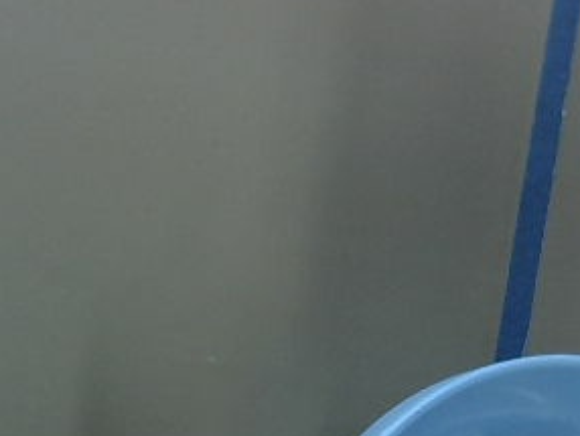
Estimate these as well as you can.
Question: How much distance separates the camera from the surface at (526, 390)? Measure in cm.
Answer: The surface at (526, 390) sits about 27.6 cm away.

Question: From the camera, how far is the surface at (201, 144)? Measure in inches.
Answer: 11.4 in or so.

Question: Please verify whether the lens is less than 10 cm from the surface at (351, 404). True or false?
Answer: false

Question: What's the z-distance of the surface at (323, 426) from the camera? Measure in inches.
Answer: 11.6 in, roughly.

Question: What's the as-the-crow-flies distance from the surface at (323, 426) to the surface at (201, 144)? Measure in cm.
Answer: Around 9.6 cm, point to point.

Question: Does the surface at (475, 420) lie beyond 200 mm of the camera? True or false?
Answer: true

